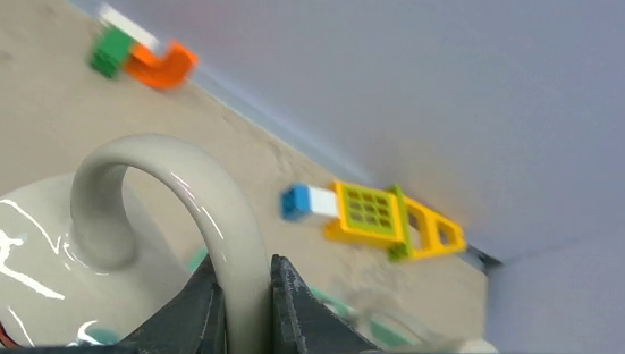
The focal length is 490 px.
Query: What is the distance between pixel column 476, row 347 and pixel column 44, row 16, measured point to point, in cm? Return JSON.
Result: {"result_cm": 53.5}
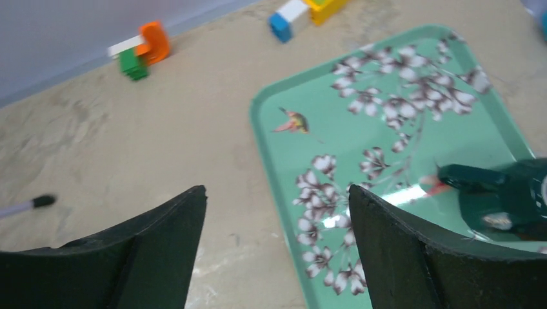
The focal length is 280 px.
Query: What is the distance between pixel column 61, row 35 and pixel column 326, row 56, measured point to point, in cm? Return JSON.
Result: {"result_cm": 44.3}
